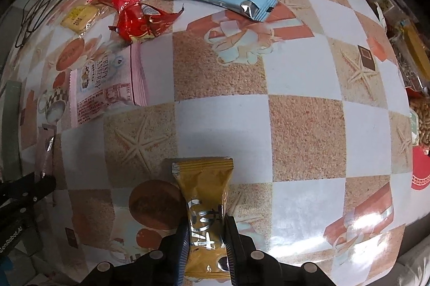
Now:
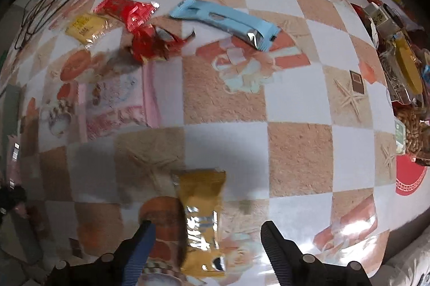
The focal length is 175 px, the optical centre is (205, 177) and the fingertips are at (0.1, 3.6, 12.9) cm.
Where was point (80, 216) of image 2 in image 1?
[74, 204]
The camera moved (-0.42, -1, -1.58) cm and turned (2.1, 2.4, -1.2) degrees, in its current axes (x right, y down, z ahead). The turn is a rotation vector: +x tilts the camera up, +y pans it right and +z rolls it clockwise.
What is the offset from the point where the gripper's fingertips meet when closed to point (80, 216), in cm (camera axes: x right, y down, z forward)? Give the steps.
In image 1: (74, 204)
Lens distortion: too large to triangulate
Depth: about 14.1 cm
Right of the camera: about -12.7 cm
Down from the camera: about 4.0 cm
Offset = (right, down, depth) - fingertips = (-12.7, 4.0, 14.1) - (0.1, 3.6, 12.9) = (-12.8, 0.4, 1.2) cm
Is that point where the fingertips would close? no
